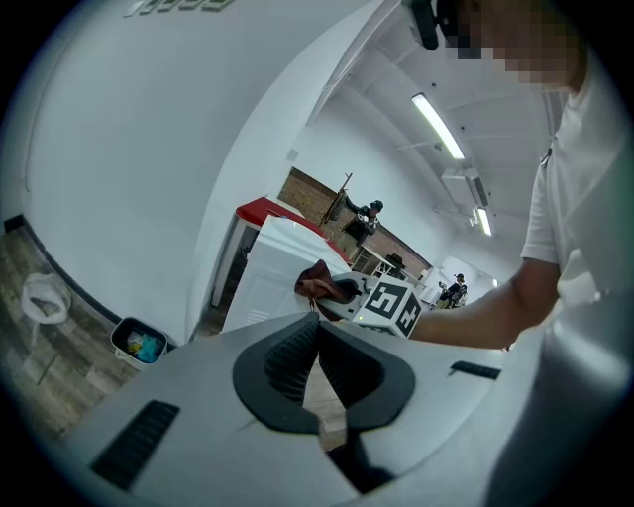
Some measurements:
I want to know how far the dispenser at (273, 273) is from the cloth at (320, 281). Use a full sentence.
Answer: As the crow flies, the dispenser at (273, 273) to the cloth at (320, 281) is 10 cm.
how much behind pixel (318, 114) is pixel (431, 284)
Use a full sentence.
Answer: Taking pixel (318, 114) as the reference, pixel (431, 284) is farther away by 224 cm.
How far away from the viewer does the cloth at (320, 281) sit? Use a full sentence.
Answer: By my estimate, the cloth at (320, 281) is 29 cm from the camera.
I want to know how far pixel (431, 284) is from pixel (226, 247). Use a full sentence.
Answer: distance from pixel (431, 284) to pixel (226, 247) is roughly 584 cm
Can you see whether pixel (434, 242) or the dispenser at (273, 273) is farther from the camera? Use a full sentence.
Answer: Of the two, pixel (434, 242) and the dispenser at (273, 273), the farther is pixel (434, 242).
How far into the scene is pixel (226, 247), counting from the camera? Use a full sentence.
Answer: From where the picture was taken, pixel (226, 247) is about 80 cm away.
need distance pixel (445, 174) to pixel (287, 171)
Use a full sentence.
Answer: The actual distance between pixel (445, 174) and pixel (287, 171) is close to 295 cm.
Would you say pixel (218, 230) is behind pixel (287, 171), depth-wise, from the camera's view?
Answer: No.
